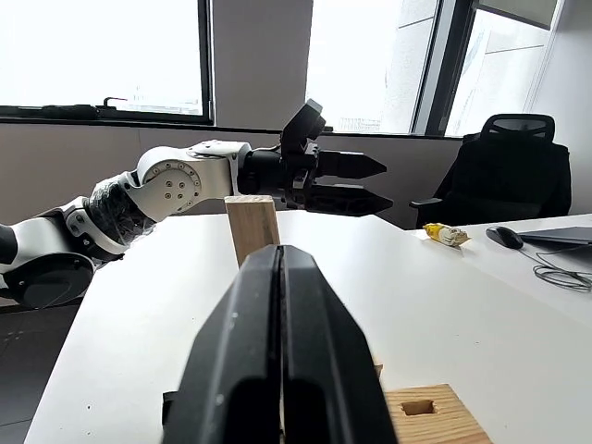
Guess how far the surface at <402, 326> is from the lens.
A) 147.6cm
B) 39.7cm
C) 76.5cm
B) 39.7cm
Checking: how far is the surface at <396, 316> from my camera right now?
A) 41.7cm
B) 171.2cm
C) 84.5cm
A) 41.7cm
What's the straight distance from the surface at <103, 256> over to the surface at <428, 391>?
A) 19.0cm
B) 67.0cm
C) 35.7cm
C) 35.7cm
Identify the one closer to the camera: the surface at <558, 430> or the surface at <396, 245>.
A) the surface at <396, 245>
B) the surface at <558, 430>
B) the surface at <558, 430>
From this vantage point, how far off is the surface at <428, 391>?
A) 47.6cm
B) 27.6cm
B) 27.6cm
